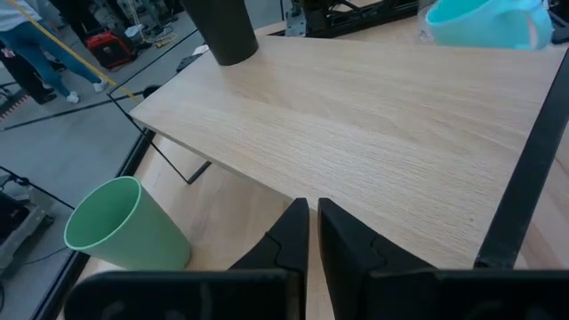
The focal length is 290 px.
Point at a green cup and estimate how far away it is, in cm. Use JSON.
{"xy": [121, 229], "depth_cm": 26.7}
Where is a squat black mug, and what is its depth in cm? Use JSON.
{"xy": [220, 16], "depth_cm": 32.1}
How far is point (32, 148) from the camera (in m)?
2.99
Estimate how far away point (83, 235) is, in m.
0.30
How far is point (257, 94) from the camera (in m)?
0.30
